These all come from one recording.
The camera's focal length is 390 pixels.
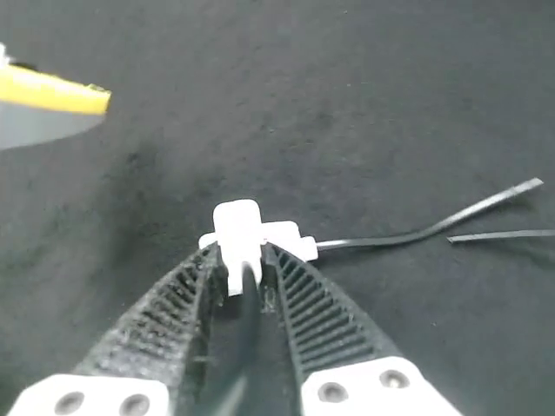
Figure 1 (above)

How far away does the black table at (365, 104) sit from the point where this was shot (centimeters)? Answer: About 24.8 cm.
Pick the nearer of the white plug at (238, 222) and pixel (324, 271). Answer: The white plug at (238, 222).
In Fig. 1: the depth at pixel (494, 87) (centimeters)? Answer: About 25.0 cm.
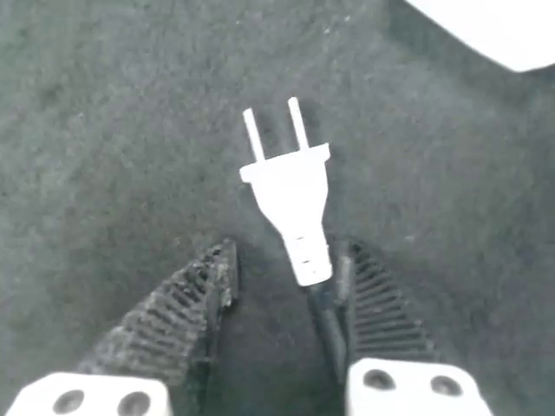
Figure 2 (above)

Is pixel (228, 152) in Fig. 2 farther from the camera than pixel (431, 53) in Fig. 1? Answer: No.
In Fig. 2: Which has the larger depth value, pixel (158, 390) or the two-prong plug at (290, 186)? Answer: The two-prong plug at (290, 186).
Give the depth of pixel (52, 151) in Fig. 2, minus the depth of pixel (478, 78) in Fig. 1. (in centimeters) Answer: -13.5 cm.
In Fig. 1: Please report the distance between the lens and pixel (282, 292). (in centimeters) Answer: About 10.8 cm.
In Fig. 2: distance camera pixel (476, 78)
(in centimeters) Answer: About 11.1 cm.
